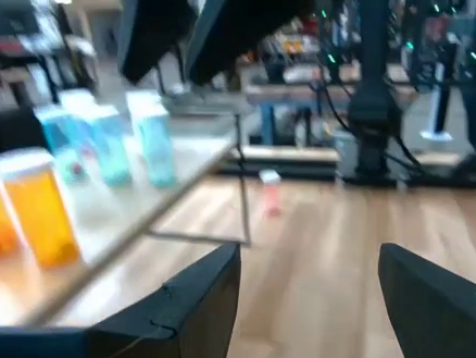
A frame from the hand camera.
Tell the distance of the fingers tips to the white cap at (17, 163).
A. 6.5 inches
B. 3.1 inches
A
Straight-line distance, gripper fingertips to the pink bottle at (268, 175)?
A. 17.3 inches
B. 26.6 inches
C. 62.9 inches
D. 40.9 inches
A
